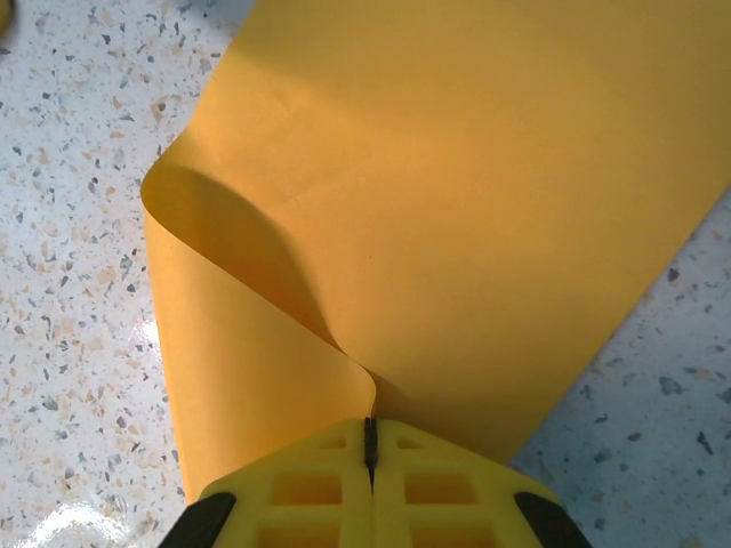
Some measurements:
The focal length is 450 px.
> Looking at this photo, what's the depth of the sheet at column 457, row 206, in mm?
91 millimetres.
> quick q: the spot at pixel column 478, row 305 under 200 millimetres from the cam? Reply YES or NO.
YES.
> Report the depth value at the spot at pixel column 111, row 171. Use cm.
11 centimetres.
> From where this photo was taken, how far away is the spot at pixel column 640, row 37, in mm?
83 millimetres.
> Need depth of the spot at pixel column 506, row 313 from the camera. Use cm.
9 centimetres.
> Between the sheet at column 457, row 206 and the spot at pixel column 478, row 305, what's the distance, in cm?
2 centimetres.
